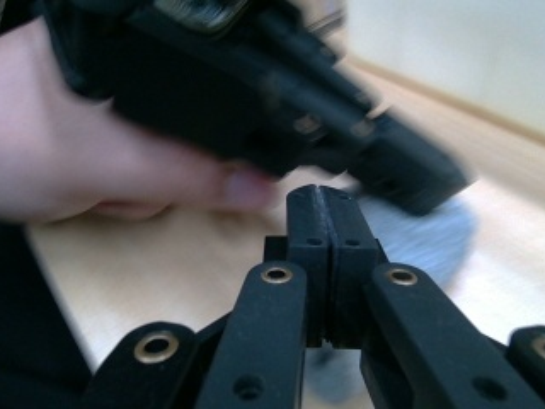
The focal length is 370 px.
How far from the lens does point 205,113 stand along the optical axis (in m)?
0.10

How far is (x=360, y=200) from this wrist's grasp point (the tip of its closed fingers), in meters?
0.03

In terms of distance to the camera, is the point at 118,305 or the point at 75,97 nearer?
the point at 75,97

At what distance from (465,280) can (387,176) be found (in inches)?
2.28

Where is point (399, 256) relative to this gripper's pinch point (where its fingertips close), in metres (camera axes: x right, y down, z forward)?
(0.028, 0.010, 0.007)

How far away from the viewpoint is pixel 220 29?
9.7cm

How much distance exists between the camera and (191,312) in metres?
0.15

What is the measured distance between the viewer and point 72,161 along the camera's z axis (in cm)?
11.6

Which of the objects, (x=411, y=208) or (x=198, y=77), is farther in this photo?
(x=411, y=208)

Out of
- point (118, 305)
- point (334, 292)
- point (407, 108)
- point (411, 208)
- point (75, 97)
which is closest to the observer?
point (334, 292)

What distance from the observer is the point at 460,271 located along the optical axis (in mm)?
146

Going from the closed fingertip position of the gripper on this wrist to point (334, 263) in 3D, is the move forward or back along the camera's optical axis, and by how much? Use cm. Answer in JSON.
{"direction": "back", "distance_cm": 3.6}

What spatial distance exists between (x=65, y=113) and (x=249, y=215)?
9.1 cm

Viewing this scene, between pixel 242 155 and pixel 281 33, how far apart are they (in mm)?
46

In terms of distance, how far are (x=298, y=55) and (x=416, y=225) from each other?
72 millimetres

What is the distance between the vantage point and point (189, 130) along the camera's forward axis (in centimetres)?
10.2

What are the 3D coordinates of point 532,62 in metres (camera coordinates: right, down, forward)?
(0.119, -0.065, 0.165)

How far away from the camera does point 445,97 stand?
0.21 meters

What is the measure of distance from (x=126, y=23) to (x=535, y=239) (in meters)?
0.17

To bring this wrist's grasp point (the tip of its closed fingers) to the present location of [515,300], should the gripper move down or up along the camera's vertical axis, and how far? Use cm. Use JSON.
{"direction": "down", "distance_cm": 3.0}

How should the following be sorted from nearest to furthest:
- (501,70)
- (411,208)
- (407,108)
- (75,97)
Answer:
(75,97) < (411,208) < (501,70) < (407,108)

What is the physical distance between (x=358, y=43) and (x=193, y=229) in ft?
0.54

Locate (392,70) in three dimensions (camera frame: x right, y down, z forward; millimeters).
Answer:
(77, -85, 233)

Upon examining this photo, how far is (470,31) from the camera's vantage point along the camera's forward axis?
0.18m

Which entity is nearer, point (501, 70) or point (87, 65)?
point (87, 65)

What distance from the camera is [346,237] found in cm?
7.7

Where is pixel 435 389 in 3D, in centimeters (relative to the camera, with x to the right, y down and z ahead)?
(2.1, 2.4, 4.7)
